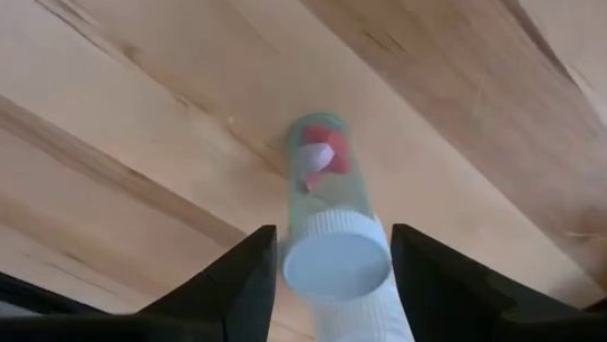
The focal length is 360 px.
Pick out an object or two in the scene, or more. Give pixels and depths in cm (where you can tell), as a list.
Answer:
- clear-bluish medicine bottle [323, 177]
- white cap [337, 259]: 8.4 cm

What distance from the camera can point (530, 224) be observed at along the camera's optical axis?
153mm

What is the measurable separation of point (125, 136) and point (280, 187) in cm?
5.9

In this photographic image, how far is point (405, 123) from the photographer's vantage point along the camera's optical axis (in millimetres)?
126

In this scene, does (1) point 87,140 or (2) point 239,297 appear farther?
(1) point 87,140

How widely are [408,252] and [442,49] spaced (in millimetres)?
64

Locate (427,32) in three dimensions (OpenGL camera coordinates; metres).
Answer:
(0.038, 0.042, -0.109)

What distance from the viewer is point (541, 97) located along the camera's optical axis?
12.0cm

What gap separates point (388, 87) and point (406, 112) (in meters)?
0.011

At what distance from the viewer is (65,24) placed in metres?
0.107

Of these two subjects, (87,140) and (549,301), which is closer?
(549,301)

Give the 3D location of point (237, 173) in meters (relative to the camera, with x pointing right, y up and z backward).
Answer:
(-0.025, -0.001, -0.138)

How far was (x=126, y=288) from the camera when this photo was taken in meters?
0.177

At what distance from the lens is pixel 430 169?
0.137 metres

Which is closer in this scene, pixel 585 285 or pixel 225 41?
pixel 225 41

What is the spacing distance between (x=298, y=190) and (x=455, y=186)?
2.85 inches

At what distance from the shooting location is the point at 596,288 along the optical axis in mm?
178

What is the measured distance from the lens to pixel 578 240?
158mm
